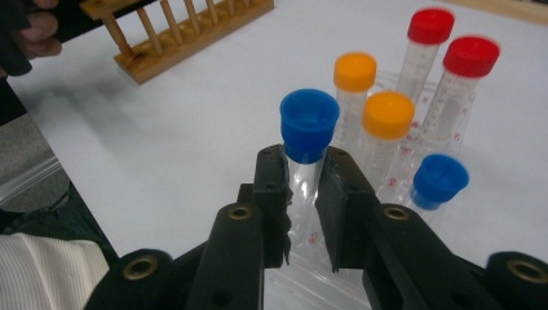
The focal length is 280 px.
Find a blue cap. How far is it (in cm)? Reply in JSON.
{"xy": [440, 180], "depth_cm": 10.1}
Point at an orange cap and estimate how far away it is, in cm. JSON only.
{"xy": [354, 63], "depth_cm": 14.0}
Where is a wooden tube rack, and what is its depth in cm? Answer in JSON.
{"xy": [145, 60], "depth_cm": 36.3}
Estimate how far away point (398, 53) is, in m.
0.337
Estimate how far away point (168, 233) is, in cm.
22.6
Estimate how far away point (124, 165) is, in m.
0.276
